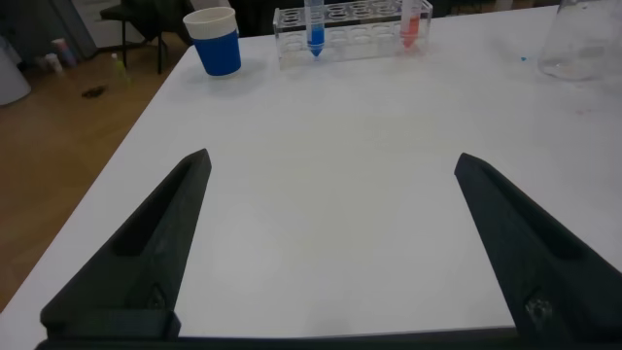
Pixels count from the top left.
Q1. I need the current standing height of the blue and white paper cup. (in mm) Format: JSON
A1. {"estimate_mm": 91}

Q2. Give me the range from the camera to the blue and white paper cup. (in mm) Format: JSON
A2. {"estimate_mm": 445}

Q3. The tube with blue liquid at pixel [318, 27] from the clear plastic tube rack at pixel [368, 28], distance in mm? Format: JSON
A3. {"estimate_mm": 149}

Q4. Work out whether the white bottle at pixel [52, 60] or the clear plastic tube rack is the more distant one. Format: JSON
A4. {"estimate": "white bottle"}

